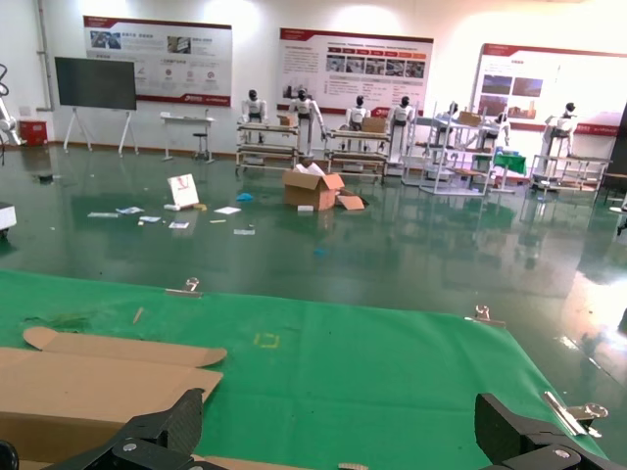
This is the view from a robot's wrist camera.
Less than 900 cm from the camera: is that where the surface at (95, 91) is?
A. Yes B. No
A. Yes
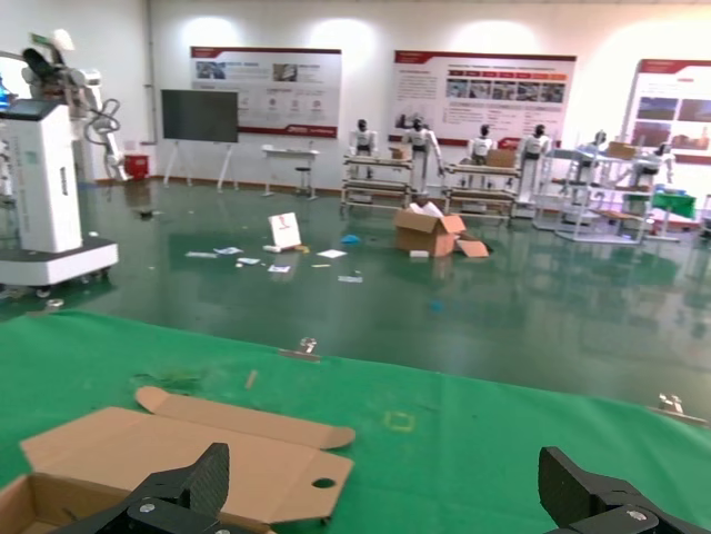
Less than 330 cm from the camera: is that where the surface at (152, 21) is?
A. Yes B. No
B. No
